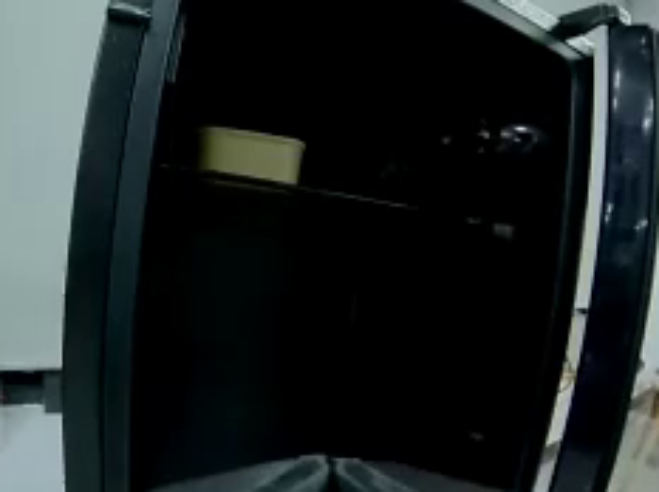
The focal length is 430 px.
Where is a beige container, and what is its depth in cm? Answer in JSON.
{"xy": [230, 151], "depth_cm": 36.3}
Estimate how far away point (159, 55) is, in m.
0.199
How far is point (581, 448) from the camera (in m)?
0.314
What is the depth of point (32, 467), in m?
0.631
